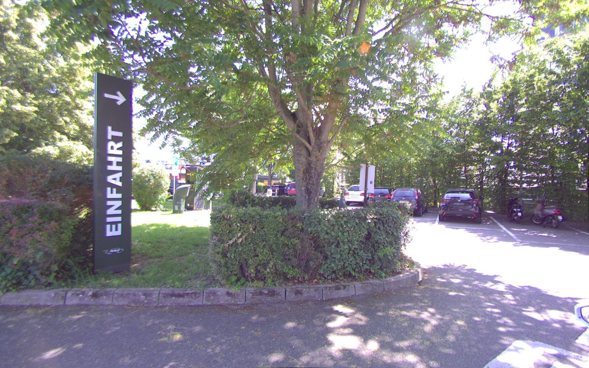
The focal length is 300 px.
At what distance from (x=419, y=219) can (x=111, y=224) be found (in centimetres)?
1253

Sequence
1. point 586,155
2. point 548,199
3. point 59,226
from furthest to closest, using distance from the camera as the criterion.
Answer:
point 548,199, point 586,155, point 59,226

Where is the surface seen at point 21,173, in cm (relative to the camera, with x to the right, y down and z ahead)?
(-378, -17, 414)

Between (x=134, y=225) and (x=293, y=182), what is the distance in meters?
5.26

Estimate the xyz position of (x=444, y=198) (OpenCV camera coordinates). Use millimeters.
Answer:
(6753, 536, 13860)

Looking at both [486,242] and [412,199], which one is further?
[412,199]

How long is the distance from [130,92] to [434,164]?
1840 centimetres

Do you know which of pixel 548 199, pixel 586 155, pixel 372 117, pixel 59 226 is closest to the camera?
pixel 59 226

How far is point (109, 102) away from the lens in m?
4.46

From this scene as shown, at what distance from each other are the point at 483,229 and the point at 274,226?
10078 millimetres

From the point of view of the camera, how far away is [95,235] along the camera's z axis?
171 inches

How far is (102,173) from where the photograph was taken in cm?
443

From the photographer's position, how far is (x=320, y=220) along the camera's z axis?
4189mm

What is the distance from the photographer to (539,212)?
12706 millimetres

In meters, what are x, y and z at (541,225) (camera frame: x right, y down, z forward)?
(9.55, 1.49, 11.77)

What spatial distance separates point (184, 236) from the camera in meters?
7.33

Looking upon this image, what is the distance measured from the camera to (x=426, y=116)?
614 cm

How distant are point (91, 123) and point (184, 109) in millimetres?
1488

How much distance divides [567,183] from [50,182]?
1781 cm

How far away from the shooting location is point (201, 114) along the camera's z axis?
4.19 m

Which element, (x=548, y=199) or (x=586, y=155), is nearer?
(x=586, y=155)

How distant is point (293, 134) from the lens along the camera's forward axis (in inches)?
242

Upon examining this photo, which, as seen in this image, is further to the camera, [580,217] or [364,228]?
[580,217]
